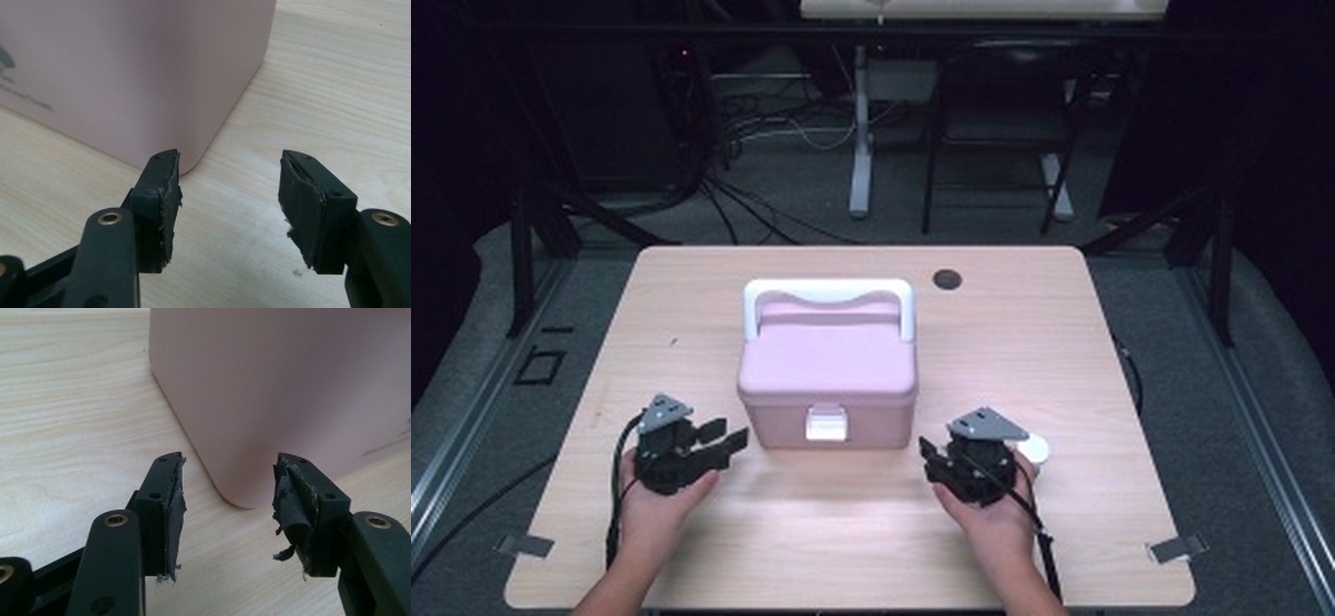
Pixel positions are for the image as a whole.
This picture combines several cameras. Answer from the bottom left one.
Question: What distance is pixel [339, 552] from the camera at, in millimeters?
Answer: 75

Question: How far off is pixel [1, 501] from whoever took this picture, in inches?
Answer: 5.3

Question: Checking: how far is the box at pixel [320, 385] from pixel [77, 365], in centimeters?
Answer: 17.6

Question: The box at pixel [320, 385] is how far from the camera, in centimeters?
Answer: 9.7

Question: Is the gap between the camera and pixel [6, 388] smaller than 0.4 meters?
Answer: yes

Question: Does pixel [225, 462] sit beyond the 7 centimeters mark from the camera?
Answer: yes

